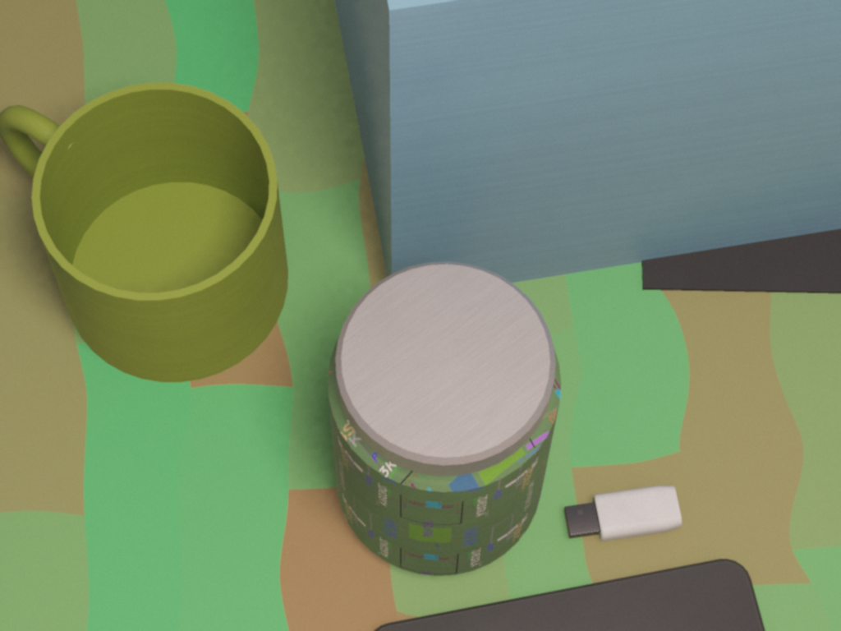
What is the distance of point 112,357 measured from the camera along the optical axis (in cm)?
79.2

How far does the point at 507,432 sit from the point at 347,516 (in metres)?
0.124

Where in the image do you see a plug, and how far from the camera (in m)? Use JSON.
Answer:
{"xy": [625, 513], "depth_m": 0.768}

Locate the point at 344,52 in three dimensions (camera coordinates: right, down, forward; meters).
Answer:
(-0.033, -0.114, 0.862)

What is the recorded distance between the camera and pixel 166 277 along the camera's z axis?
81.4cm

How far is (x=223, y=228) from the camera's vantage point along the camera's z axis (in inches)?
32.39

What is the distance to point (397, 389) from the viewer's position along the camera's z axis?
664 millimetres

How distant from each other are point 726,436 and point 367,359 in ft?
0.624

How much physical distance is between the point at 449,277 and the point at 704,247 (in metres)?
0.177

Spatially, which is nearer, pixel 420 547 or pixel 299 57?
pixel 420 547

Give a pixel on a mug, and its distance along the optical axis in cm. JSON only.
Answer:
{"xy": [158, 226], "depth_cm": 82.3}

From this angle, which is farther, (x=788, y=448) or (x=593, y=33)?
(x=788, y=448)

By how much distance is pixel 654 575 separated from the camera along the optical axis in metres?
0.761

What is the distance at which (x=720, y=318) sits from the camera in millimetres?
813

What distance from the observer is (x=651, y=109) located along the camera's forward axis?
70.3 cm

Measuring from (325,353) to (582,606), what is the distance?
14.7 cm

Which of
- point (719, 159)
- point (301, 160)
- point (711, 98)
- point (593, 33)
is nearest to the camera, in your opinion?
point (593, 33)

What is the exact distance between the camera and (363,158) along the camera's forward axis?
84.1 centimetres

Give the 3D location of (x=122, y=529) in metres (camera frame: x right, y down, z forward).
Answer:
(-0.116, 0.083, 0.774)
